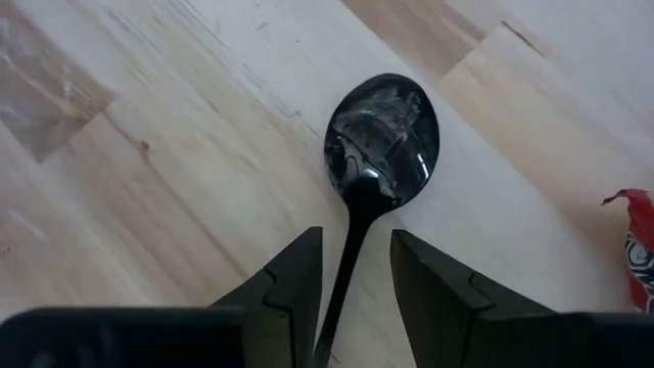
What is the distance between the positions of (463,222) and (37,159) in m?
0.167

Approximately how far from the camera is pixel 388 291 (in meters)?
0.118

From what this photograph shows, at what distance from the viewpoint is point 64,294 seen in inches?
4.88

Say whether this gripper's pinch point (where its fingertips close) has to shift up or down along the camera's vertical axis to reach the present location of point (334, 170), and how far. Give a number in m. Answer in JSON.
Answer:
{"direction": "up", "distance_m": 0.024}

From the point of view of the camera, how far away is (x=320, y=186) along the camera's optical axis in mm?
124

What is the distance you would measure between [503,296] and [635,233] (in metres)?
0.071

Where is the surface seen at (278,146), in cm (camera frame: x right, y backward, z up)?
(-1.9, -12.6, 1.5)

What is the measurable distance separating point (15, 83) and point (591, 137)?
226 mm

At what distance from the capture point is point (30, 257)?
126mm

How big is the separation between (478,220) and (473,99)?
0.045 meters

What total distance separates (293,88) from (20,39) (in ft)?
0.383

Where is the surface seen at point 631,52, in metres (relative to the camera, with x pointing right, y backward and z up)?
(0.114, -0.123, 0.050)

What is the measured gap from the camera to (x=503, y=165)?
12.1cm

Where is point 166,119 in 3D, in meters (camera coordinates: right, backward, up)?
(-0.063, -0.130, 0.026)

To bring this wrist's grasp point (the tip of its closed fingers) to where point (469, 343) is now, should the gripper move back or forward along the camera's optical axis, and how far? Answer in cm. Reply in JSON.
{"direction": "back", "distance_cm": 5.0}

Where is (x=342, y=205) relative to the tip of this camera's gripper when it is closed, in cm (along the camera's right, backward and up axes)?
(-0.5, -1.3, 1.1)

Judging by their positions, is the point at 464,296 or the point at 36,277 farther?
the point at 36,277

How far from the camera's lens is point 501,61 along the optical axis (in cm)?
12.5

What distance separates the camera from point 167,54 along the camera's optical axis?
13.3 centimetres

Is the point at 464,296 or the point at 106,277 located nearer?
the point at 464,296

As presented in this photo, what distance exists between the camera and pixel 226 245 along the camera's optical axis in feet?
0.403

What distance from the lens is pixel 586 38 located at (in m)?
0.125

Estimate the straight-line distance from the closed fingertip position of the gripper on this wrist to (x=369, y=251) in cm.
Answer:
1.3

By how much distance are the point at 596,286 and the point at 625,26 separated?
0.098 meters
